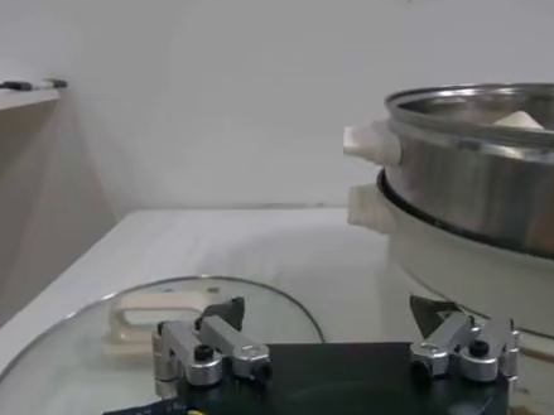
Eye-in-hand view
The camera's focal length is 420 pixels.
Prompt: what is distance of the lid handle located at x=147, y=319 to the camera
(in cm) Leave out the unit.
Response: 36.7

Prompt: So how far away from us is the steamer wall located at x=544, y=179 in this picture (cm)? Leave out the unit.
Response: 21.8

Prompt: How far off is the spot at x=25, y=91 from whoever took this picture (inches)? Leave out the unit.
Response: 25.7

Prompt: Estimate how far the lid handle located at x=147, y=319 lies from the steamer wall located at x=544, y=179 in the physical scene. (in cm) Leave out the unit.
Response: 31.9

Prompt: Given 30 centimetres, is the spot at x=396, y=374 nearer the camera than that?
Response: yes

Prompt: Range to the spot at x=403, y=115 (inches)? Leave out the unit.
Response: 11.7

